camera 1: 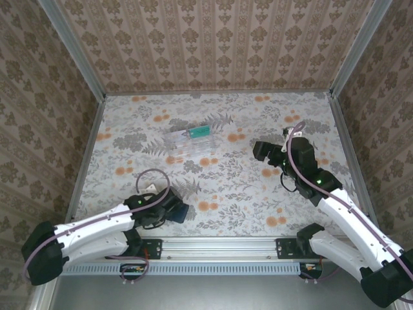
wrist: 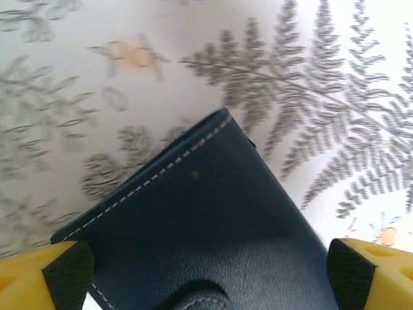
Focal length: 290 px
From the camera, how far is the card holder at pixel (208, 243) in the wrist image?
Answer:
About 10.2 cm.
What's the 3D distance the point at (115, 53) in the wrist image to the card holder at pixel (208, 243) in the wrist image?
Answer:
Just about 7.3 cm.
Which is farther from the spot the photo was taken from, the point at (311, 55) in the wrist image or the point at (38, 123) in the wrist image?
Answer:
That's the point at (311, 55) in the wrist image.
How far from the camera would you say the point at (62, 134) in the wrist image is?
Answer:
The point at (62, 134) in the wrist image sits about 9.6 cm away.
